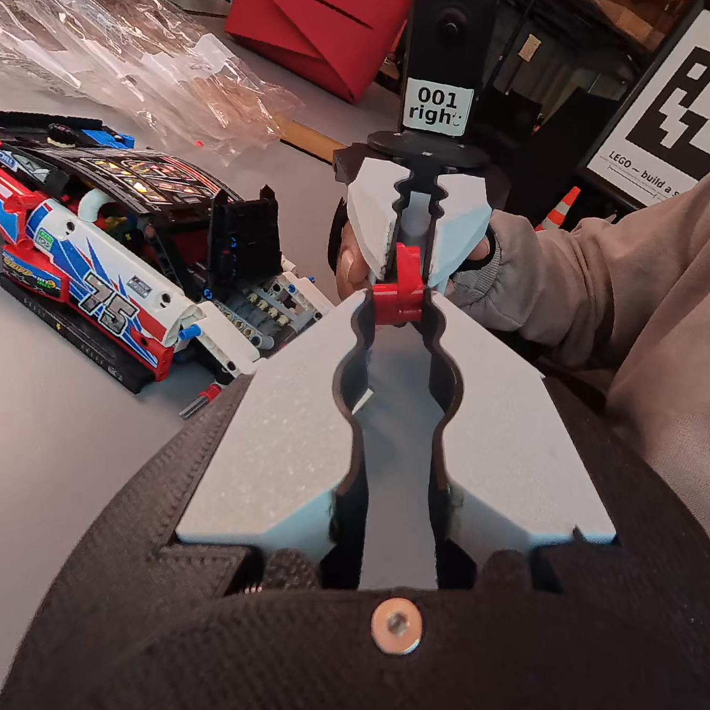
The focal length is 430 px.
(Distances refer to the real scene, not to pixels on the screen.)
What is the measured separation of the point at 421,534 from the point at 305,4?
0.96m

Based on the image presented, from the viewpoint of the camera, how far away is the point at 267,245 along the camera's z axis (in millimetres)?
243

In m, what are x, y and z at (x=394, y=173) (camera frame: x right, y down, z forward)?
(0.021, -0.092, 0.208)

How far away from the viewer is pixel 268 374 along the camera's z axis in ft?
0.32

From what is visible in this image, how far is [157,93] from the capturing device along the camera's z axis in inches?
17.43

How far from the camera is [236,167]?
1.585 feet

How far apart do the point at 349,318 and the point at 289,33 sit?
3.142 feet

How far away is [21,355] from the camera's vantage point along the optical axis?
8.46 inches

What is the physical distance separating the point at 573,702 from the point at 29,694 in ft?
0.20

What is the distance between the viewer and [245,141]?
1.569 ft

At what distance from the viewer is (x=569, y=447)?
0.07 metres

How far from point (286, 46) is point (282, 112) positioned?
426mm

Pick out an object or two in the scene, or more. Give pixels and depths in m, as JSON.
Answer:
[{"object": "part-built race car", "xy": [74, 245], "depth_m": 0.222}]

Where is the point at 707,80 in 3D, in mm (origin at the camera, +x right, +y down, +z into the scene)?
(539, -420, 574)

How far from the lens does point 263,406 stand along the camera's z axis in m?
0.09
